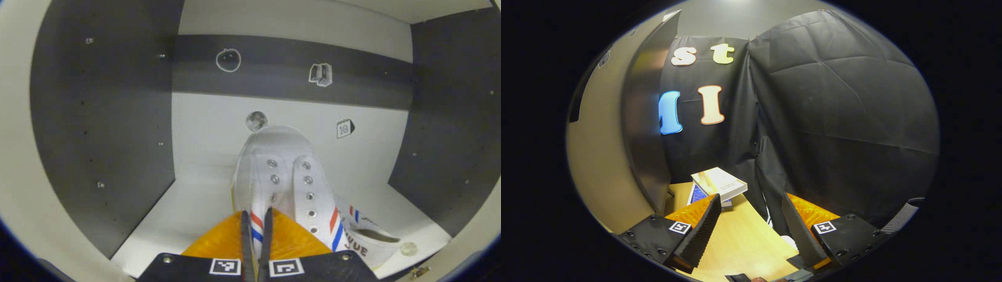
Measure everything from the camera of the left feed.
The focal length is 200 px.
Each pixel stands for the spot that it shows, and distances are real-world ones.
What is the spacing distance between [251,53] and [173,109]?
122mm

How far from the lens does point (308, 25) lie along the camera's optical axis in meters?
0.180

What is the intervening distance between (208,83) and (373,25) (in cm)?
22.6

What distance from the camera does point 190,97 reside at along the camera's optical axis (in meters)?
0.220

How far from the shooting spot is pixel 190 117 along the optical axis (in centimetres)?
23.0

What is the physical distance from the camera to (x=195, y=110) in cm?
22.7

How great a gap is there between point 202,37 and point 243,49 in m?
0.051

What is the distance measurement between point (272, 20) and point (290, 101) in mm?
112

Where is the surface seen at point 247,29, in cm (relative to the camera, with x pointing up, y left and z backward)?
(14.3, 0.4, -18.8)

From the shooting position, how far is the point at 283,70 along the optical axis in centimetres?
20.1

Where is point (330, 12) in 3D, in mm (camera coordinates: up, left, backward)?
(169, -97, -169)

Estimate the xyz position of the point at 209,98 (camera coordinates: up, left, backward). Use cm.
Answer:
(5.6, 4.8, -22.0)

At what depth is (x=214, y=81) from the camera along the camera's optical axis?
21.1 cm

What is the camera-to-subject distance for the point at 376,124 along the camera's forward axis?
8.72 inches

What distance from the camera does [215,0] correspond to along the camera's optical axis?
17.3 cm

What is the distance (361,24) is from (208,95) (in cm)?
21.8

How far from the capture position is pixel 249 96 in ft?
0.709
